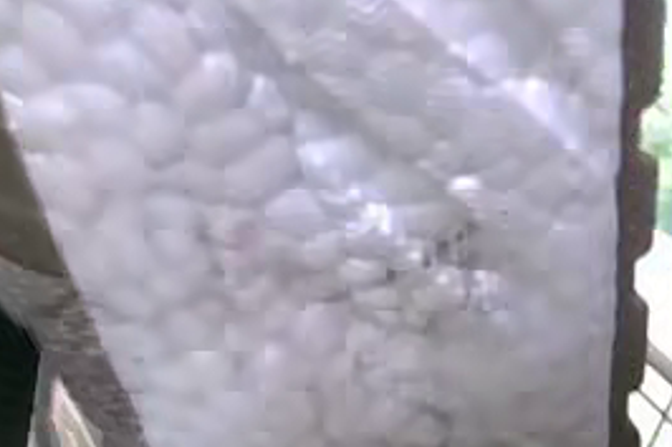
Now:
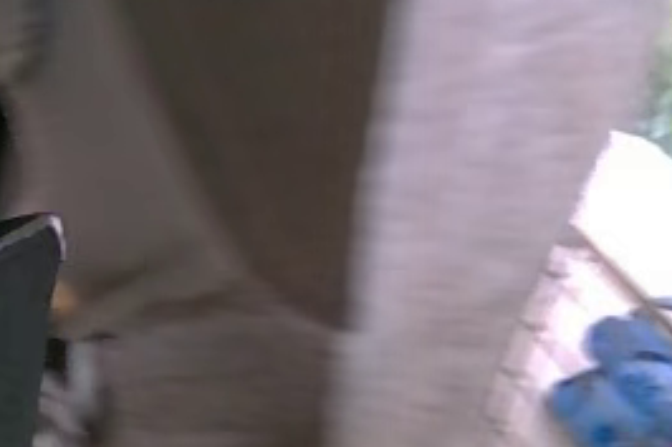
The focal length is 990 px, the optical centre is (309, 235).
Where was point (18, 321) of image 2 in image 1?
on the gripper
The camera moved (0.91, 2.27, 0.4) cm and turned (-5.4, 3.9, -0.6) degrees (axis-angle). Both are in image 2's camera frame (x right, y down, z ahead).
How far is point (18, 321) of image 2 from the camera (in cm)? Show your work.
Same point in image 1: it moves with the camera, so can't triangulate
Estimated depth ≈ 8.8 cm
